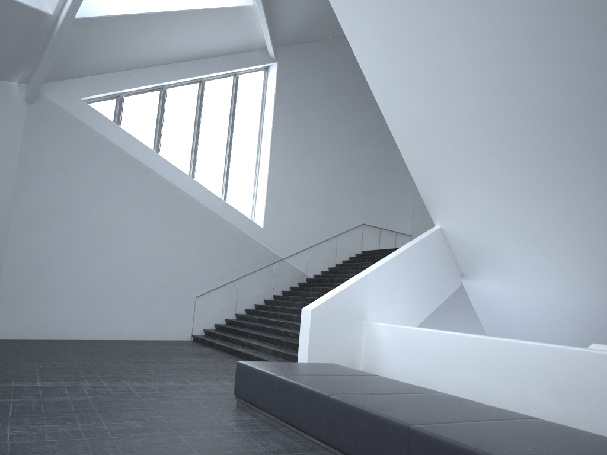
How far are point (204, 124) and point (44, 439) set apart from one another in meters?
13.2

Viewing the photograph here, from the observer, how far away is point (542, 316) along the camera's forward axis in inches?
540

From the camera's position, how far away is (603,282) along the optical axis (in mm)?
10647

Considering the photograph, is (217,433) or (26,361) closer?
(217,433)

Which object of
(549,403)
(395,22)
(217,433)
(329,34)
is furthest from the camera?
(329,34)

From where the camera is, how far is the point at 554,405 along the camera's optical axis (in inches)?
274

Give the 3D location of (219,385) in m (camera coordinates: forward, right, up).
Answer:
(8.25, -1.32, -2.48)

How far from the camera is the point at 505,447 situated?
3.45 meters

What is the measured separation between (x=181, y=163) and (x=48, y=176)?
4.22 metres

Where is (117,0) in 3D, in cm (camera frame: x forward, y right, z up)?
(1260, -446, 545)

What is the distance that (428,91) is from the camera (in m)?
10.4

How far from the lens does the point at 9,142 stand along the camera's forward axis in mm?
12027

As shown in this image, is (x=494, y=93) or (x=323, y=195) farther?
(x=323, y=195)

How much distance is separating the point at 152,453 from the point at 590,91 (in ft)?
24.1

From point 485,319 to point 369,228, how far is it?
250 inches

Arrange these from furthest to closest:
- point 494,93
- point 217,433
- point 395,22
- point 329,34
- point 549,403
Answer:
point 329,34 → point 395,22 → point 494,93 → point 549,403 → point 217,433

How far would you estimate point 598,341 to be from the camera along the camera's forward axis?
12.5m

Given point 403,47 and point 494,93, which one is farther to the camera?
point 403,47

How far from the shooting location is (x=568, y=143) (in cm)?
861

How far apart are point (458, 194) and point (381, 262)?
8.28 feet

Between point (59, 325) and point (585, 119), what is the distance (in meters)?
12.1

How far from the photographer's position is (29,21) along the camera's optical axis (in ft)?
35.2

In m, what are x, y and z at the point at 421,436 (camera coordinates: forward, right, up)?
(3.74, 0.84, -1.49)
